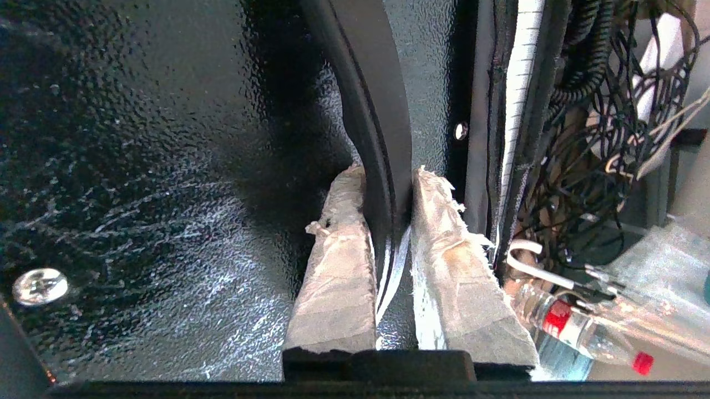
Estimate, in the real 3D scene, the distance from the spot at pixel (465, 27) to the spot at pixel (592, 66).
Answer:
9.9 inches
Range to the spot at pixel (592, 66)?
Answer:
18.1 inches
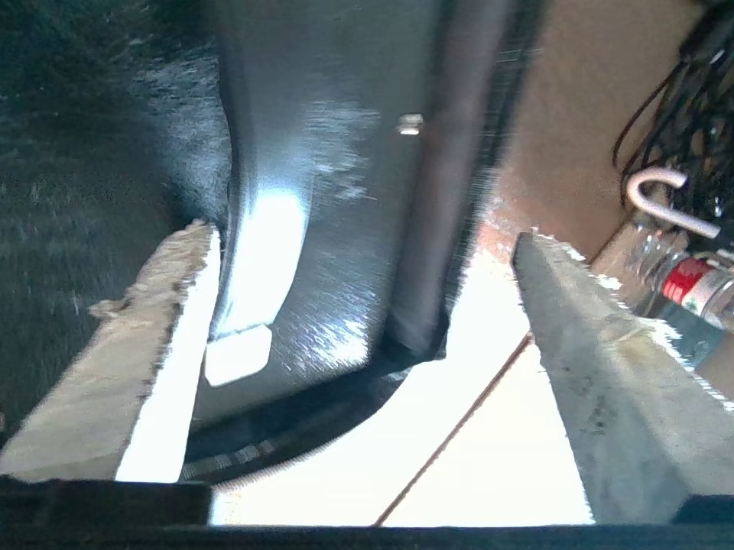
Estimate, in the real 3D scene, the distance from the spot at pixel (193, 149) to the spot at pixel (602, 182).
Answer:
20.1 inches
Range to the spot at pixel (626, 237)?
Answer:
28.2 inches
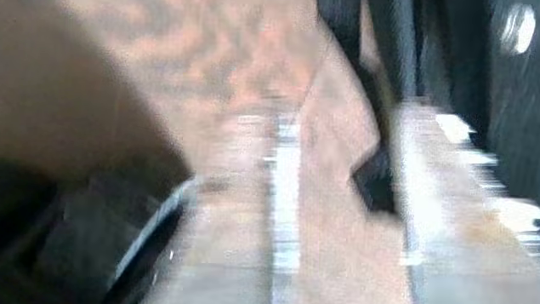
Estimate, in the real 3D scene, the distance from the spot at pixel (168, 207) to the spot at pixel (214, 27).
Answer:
5.1 inches
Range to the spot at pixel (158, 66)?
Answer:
16.1 inches
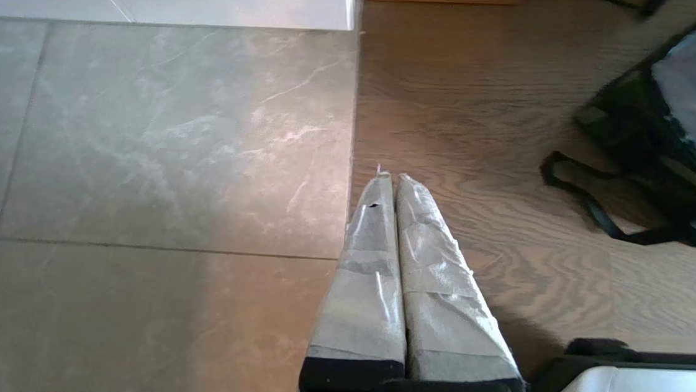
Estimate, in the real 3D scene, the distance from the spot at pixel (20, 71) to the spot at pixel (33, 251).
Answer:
13.9 inches
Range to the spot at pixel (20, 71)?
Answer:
30.9 inches
